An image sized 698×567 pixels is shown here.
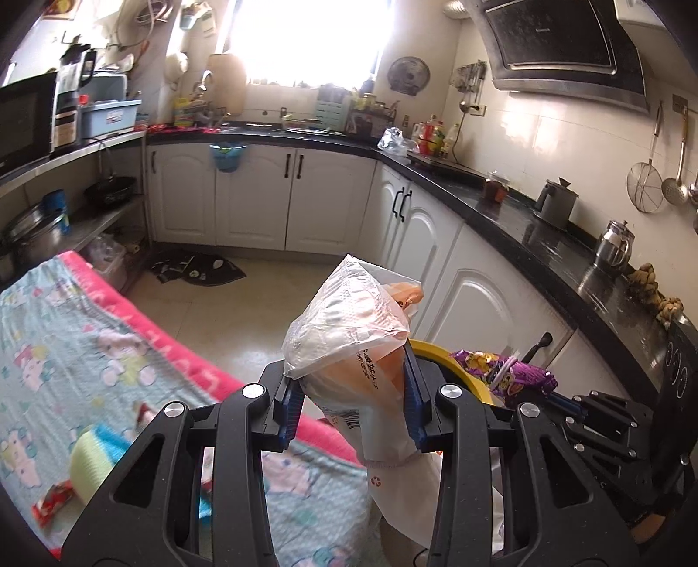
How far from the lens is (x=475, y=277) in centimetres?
56.0

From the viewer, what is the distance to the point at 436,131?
4.520 ft

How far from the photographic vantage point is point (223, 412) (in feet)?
0.20

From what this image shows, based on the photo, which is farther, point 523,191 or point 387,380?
point 523,191

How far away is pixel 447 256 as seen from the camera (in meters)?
0.68

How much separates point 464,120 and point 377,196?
0.86 m

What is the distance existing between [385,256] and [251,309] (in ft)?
2.17

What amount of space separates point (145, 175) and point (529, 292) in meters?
1.67

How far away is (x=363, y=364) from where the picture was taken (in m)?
0.08

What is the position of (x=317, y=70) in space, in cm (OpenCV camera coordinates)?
(-21.2, -141.4, 142.6)

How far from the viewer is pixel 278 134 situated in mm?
1200

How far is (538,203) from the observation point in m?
0.71

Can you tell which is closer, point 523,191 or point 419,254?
point 419,254

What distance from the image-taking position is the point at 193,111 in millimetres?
1258

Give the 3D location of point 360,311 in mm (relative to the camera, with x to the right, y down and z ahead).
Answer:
(4, 11, 87)

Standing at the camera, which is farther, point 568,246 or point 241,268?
point 241,268

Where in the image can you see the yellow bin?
(462, 370)

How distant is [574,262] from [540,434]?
55.3cm
